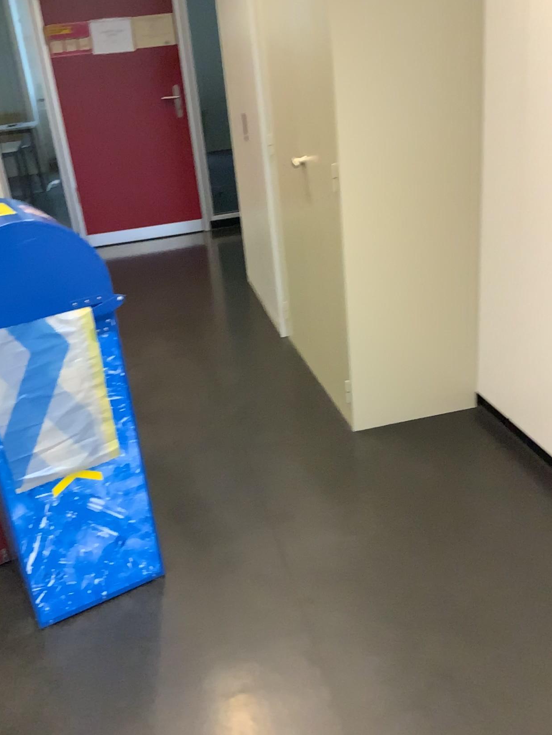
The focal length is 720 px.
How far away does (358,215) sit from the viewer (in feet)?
7.83

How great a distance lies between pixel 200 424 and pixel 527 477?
1237mm

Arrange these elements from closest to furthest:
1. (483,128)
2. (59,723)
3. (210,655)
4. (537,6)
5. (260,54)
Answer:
(59,723) < (210,655) < (537,6) < (483,128) < (260,54)

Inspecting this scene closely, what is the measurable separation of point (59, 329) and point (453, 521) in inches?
50.7

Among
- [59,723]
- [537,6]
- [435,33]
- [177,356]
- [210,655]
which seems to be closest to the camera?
[59,723]

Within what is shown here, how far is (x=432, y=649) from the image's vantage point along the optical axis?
176 cm

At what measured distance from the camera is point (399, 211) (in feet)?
7.96

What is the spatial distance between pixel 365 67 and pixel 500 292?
877mm

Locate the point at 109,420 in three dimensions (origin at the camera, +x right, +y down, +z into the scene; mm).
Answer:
(-428, 137, 1844)

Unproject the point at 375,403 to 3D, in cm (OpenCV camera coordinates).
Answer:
(37, 14, 271)

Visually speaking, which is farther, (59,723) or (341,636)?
(341,636)

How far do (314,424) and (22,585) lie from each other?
1212 mm

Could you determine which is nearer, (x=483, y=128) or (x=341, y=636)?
(x=341, y=636)

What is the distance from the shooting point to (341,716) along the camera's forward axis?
162cm

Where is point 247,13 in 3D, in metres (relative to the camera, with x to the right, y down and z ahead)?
(-0.13, -1.58, 3.14)

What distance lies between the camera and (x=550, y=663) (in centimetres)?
170

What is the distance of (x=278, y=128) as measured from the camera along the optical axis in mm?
3009

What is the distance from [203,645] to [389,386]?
123 centimetres

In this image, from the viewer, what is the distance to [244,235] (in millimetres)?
4186

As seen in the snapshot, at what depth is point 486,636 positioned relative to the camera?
5.84ft

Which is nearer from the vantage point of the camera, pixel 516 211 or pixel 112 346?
pixel 112 346

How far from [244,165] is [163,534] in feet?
7.57

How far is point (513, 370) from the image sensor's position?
2.48 m
